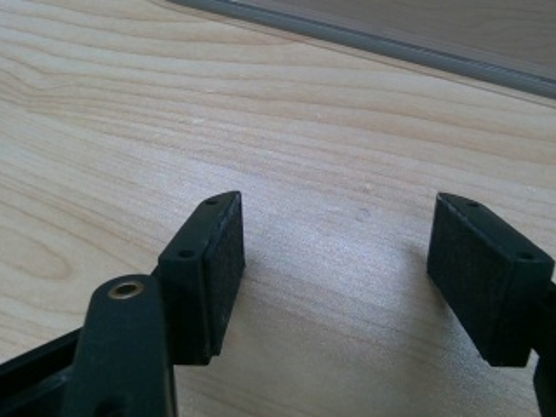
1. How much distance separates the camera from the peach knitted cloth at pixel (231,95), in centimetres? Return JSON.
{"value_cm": null}
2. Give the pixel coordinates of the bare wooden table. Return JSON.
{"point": [357, 131]}
